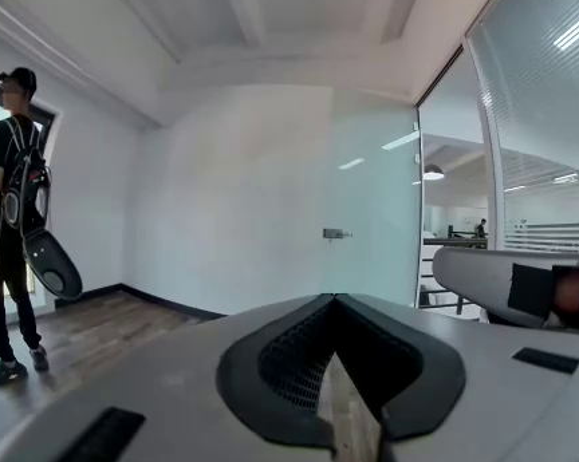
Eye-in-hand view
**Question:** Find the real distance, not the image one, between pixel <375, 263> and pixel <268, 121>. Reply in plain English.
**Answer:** My estimate is 5.4 feet.

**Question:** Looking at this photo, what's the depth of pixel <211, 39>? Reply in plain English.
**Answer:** I'd say 6.2 feet.

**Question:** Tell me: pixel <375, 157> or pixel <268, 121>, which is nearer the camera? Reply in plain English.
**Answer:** Pixel <375, 157> is the nearer one.

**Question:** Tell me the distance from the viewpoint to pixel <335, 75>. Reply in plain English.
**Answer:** Close to 5.8 feet.

